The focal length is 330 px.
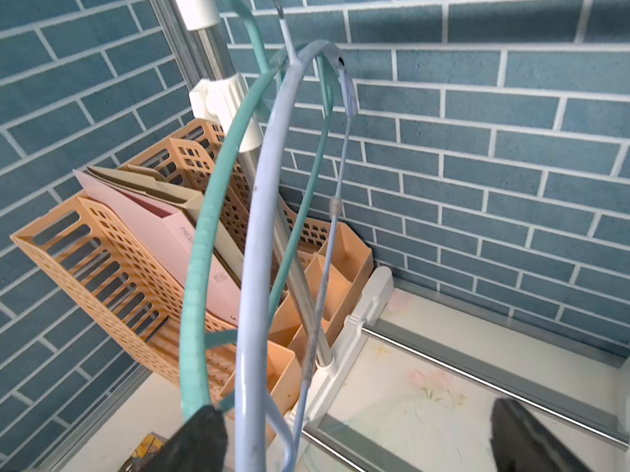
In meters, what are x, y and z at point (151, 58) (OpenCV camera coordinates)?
(-0.252, -0.261, 0.546)

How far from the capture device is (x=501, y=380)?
1.479 ft

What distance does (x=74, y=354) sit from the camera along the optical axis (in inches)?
22.77

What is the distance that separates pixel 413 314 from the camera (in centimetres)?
56.5

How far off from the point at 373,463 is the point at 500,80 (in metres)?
0.449

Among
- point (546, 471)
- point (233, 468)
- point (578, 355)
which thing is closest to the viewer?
point (546, 471)

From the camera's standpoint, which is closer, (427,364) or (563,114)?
(563,114)

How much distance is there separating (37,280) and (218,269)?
0.294 m

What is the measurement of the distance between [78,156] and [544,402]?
27.96 inches

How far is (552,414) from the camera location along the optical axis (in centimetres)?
41.0

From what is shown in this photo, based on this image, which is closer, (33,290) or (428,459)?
(428,459)

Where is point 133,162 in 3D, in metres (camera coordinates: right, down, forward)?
(-0.273, -0.106, 0.540)

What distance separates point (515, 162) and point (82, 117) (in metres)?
0.582

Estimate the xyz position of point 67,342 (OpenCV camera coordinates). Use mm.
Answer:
(-377, 151, 564)

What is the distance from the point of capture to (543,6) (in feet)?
0.920

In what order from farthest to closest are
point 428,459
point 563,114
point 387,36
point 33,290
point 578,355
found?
point 33,290 > point 578,355 > point 428,459 > point 387,36 > point 563,114

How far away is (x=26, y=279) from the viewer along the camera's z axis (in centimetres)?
50.2

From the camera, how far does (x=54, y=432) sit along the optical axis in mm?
589

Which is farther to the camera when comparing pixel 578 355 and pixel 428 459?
pixel 578 355

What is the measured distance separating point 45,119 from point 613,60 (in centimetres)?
64.9

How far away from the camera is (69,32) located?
464mm

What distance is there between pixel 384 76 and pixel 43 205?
1.587ft

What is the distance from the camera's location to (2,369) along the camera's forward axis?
51.1cm
